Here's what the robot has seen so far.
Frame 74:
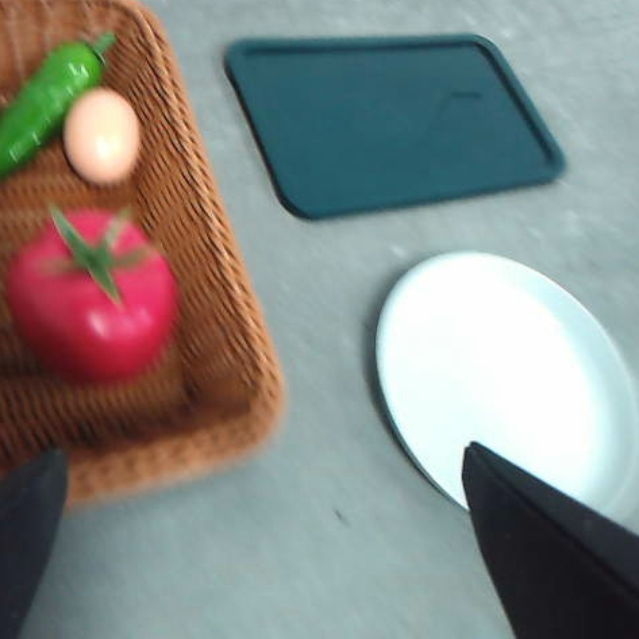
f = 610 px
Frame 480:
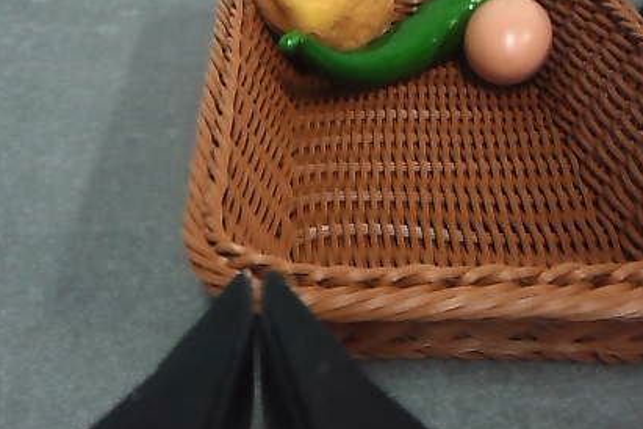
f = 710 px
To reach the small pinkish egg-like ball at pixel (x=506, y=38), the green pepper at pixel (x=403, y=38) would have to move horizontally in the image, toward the right.
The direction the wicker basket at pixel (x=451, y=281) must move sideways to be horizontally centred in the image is left.
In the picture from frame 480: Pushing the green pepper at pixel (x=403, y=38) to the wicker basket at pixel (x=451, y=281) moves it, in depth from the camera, closer
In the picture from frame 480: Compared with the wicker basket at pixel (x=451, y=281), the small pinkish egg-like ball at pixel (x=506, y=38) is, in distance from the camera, farther.
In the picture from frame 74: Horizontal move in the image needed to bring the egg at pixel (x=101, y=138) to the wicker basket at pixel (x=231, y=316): right.
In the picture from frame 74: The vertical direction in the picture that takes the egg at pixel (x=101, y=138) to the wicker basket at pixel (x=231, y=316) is down.
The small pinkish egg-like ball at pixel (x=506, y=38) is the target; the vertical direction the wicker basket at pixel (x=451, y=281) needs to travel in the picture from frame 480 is up.
